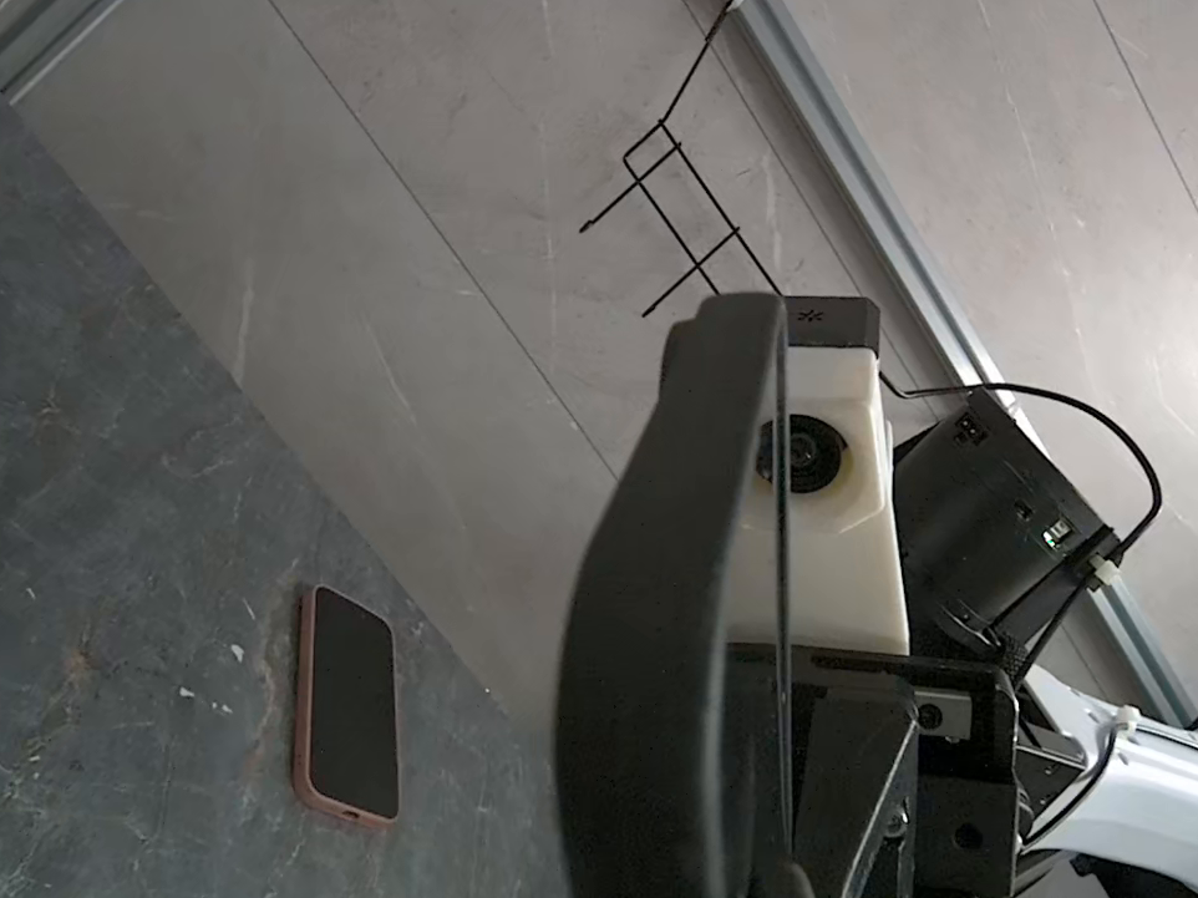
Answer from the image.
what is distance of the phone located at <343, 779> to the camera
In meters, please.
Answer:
approx. 0.495 m
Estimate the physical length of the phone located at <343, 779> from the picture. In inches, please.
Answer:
approx. 5.9 in
